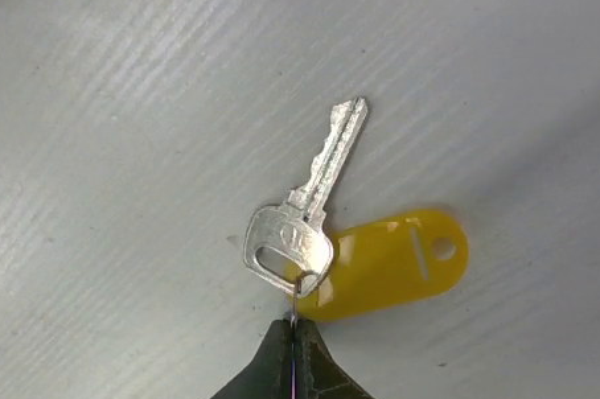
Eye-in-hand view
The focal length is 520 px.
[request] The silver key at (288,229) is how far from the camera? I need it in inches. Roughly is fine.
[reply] 5
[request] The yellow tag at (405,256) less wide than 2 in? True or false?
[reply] true
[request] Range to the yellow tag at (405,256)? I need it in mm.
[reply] 134
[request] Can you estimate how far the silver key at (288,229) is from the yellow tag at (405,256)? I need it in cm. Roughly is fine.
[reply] 3
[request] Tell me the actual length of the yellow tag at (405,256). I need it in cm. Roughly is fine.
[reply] 4
